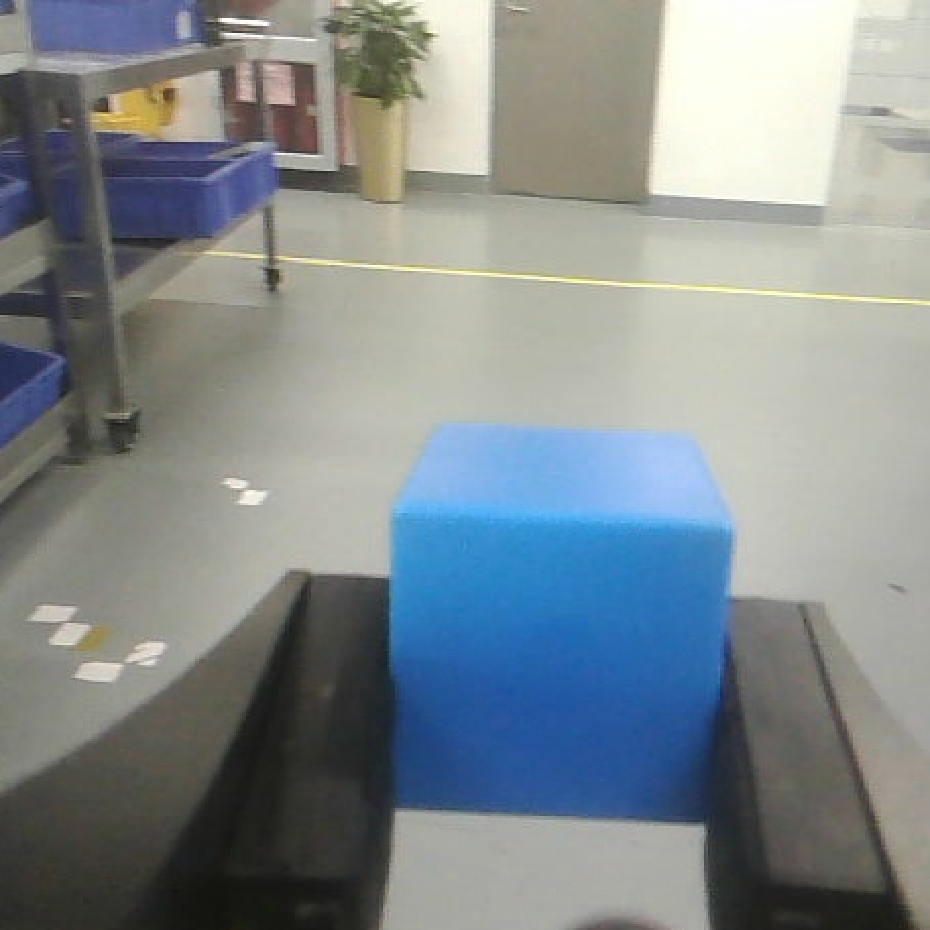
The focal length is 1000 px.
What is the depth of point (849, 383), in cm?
307.3
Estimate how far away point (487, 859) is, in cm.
138.4
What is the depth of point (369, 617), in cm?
10.5
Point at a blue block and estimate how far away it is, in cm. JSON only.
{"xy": [562, 558], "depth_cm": 9.6}
